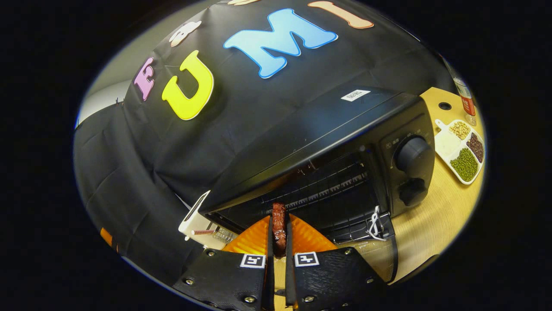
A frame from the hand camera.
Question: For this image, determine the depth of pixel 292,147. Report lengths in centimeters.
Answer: Approximately 13.8 cm

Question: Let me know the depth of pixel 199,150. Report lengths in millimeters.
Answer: Approximately 558 mm

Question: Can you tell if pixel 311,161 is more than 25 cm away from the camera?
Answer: No

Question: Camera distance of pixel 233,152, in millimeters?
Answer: Approximately 551 mm

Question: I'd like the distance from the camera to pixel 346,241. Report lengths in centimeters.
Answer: Approximately 14.8 cm

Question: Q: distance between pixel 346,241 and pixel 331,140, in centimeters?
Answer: Approximately 16.9 cm

